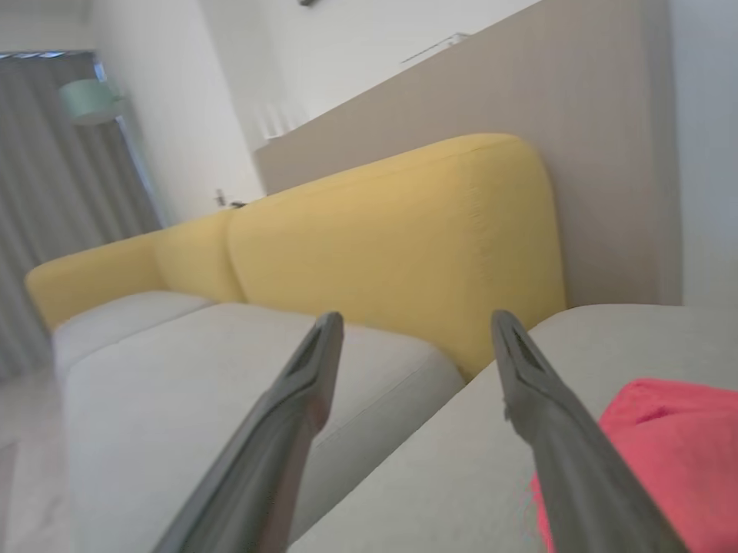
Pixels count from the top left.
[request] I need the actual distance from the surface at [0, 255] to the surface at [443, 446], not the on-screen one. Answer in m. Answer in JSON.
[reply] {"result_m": 3.270}
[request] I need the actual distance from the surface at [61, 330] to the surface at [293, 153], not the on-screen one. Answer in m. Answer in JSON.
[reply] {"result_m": 1.356}
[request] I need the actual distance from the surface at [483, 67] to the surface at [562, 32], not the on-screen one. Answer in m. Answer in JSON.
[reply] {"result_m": 0.176}
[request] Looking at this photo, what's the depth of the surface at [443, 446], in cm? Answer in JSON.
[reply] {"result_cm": 35.8}
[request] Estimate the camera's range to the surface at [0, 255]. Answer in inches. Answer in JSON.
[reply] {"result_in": 100.7}
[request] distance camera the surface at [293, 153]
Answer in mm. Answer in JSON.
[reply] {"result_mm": 1466}
